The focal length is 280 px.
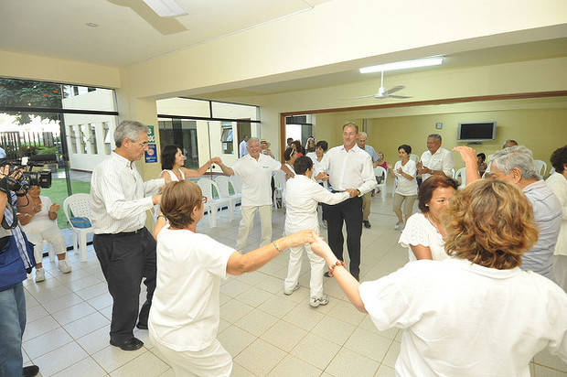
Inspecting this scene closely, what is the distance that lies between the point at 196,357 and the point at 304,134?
10202 mm

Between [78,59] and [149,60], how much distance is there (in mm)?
973

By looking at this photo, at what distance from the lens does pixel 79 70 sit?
14.1 ft

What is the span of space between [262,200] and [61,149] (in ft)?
11.3

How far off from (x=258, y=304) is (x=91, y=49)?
155 inches

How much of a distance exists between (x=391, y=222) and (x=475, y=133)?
284 inches

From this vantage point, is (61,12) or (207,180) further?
(207,180)

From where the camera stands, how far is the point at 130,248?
2.29m

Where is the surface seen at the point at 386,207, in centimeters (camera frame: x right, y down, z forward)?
(262, 48, 715)

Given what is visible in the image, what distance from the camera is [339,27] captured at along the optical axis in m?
2.69

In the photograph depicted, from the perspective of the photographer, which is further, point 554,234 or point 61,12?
point 61,12

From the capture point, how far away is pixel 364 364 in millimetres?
2186

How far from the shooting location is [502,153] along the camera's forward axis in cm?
204

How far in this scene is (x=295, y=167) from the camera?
292 centimetres

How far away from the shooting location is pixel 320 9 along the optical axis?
109 inches

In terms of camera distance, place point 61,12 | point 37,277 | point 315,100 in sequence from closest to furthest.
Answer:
point 61,12 < point 37,277 < point 315,100

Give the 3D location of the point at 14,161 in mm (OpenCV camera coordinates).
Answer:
(-1641, -164, 1709)

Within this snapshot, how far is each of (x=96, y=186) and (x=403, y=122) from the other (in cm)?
1242

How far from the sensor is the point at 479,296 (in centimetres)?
84

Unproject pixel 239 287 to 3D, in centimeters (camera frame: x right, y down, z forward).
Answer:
(-53, 119, 337)

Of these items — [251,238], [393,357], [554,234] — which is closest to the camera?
[554,234]

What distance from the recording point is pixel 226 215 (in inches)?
258

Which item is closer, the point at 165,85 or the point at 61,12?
the point at 61,12
